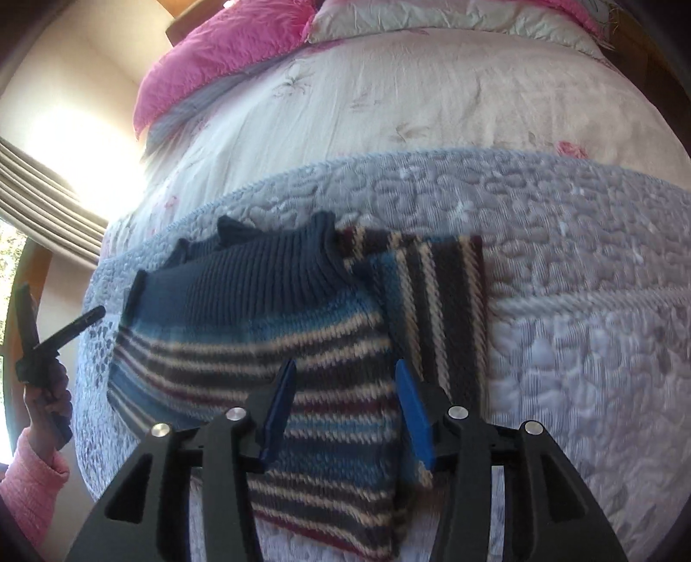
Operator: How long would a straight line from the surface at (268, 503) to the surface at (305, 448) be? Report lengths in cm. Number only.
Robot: 7.5
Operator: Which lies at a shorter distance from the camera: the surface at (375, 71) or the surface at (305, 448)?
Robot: surface at (305, 448)
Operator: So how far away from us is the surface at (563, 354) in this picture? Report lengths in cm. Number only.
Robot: 13.4
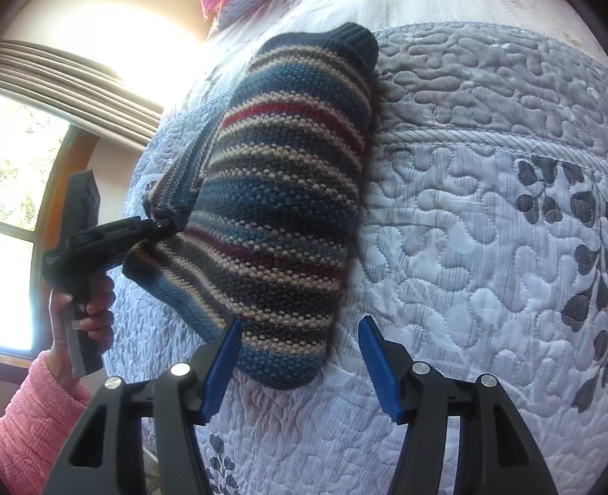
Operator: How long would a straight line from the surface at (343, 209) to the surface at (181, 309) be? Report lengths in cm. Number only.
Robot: 14.8
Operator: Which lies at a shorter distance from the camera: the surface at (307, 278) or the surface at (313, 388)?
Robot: surface at (307, 278)
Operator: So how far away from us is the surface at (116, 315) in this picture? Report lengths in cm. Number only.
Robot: 42.4
